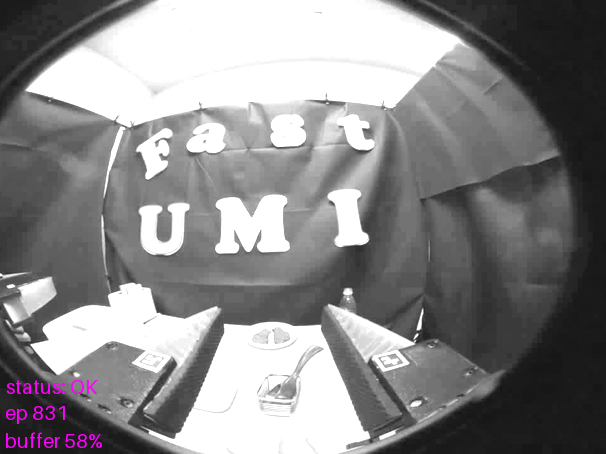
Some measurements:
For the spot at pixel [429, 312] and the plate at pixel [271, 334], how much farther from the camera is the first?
20.0 centimeters, approximately.
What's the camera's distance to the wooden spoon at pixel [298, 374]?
It's roughly 32.5 centimeters from the lens.
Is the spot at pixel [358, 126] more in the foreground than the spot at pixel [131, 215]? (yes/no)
No.
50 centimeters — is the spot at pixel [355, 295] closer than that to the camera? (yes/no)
No.
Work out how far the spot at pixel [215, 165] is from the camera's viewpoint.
It's roughly 97.6 centimeters from the lens.
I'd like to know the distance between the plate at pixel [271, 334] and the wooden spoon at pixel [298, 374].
About 38.4 centimeters apart.
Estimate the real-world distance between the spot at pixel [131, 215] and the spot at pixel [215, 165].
Somewhere around 60.9 centimeters.
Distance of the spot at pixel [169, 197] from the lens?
The depth is 91.3 centimeters.
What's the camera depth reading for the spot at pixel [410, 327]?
Its depth is about 93.8 centimeters.
